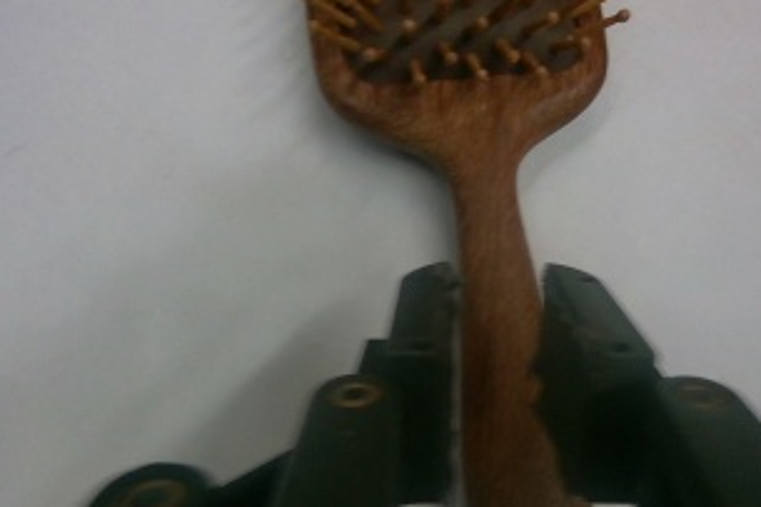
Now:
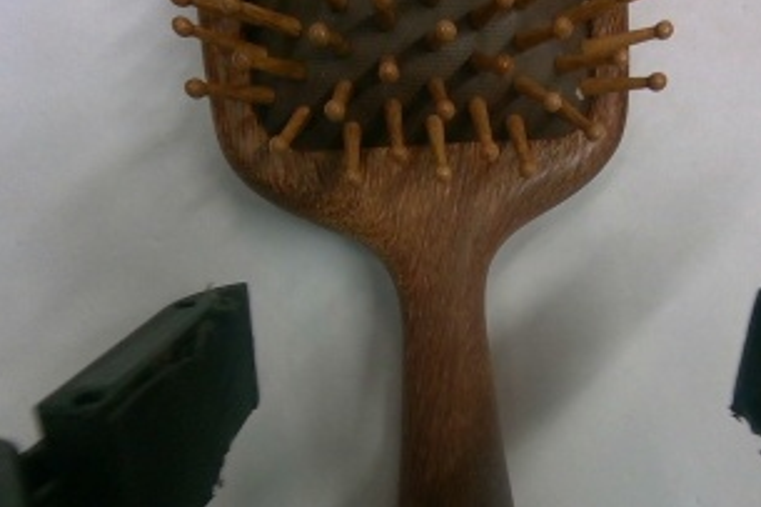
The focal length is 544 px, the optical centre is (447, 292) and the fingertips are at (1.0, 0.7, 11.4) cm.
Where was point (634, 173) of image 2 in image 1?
[622, 116]
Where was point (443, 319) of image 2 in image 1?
[487, 197]
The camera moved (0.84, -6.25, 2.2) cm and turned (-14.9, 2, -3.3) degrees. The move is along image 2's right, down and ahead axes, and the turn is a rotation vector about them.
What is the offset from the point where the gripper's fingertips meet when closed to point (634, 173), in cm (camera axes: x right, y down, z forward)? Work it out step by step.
In image 1: (622, 116)
Lens distortion: small
Corrected for the turn = (622, 116) rotated by (14.9, -2, 3.3) degrees = (637, -44)
Parallax in y = -44 − 173 = -217 px
Pixels from centre = -44 − 292 = -336 px
Depth = (focal length × move down − pixels from centre × move ahead) ÷ parallax = (544 × (-6.25) − (-336) × 2.2) ÷ (-217) = (-3400 − (-739.2)) ÷ (-217) = -2660.8 ÷ (-217) = 12.3 cm
Right of the camera = (x − centre x) × depth ÷ focal length = (634 − 447) × 12.3 ÷ 544 = 4.2 cm
Down from the camera = (y − centre y) × depth ÷ focal length = (173 − 292) × 12.3 ÷ 544 = -2.7 cm
From the fingertips = (right, down, depth) − fingertips = (4.2, -2.7, 12.3) − (1.0, 0.7, 11.4) = (3.2, -3.4, 0.9) cm
Between the fingers? no
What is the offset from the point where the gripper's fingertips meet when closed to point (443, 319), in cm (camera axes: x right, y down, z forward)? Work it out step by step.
In image 1: (487, 197)
Lens distortion: small
Corrected for the turn = (487, 197) rotated by (14.9, -2, 3.3) degrees = (481, 43)
Parallax in y = 43 − 319 = -276 px
Pixels from centre = 43 − 292 = -249 px
Depth = (focal length × move down − pixels from centre × move ahead) ÷ parallax = (544 × (-6.25) − (-249) × 2.2) ÷ (-276) = (-3400 − (-547.8)) ÷ (-276) = -2852.2 ÷ (-276) = 10.3 cm
Right of the camera = (x − centre x) × depth ÷ focal length = (443 − 447) × 10.3 ÷ 544 = -0.1 cm
Down from the camera = (y − centre y) × depth ÷ focal length = (319 − 292) × 10.3 ÷ 544 = 0.5 cm
From the fingertips = (right, down, depth) − fingertips = (-0.1, 0.5, 10.3) − (1.0, 0.7, 11.4) = (-1.1, -0.2, -1.1) cm
Between the fingers? yes
